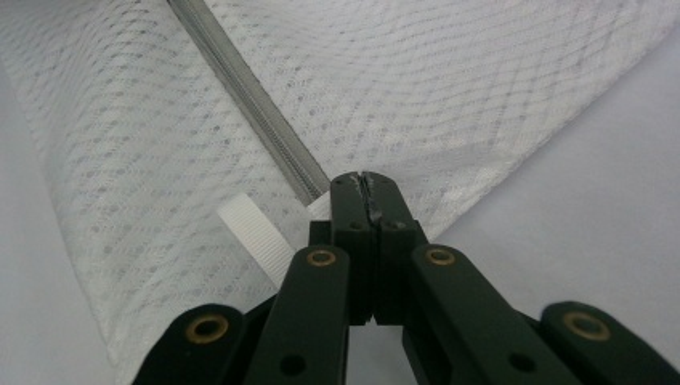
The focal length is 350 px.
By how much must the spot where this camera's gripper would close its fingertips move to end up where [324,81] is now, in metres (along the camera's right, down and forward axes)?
(-0.014, -0.048, 0.019)

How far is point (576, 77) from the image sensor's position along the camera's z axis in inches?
4.64

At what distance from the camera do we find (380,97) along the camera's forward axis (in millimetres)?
126

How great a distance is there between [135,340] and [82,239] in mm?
33

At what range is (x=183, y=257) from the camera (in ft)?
0.306

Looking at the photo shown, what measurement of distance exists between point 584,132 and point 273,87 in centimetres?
10.4

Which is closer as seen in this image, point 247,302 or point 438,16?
point 247,302

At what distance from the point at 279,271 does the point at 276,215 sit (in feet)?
0.067

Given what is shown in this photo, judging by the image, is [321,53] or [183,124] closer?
[183,124]

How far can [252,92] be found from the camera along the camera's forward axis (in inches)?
4.76

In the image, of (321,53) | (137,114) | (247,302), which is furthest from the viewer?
(321,53)

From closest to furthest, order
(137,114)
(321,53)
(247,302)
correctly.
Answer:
(247,302)
(137,114)
(321,53)

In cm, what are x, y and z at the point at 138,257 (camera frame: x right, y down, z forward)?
(-5.4, 1.8, 9.3)

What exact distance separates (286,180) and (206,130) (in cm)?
3.5

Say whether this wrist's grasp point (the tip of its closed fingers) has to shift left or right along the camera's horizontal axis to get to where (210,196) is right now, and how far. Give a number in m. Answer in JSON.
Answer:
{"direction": "left", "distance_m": 0.047}

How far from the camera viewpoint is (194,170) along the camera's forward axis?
10.6cm

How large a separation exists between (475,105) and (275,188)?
66mm

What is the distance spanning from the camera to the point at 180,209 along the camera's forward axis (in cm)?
10.0

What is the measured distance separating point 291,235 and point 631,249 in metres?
0.095

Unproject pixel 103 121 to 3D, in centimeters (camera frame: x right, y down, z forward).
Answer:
(-8.3, -2.5, 12.2)

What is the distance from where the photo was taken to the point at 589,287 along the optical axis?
0.095 metres

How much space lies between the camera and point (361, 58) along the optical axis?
13.7 centimetres

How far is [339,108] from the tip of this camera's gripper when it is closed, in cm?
3.6

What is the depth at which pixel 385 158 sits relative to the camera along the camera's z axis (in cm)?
10.1

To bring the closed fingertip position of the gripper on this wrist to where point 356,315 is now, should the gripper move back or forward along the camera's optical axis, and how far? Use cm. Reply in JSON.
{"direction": "back", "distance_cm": 3.7}

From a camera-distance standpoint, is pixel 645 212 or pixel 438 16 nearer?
pixel 645 212

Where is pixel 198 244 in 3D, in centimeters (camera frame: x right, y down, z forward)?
(-3.9, 1.4, 9.5)
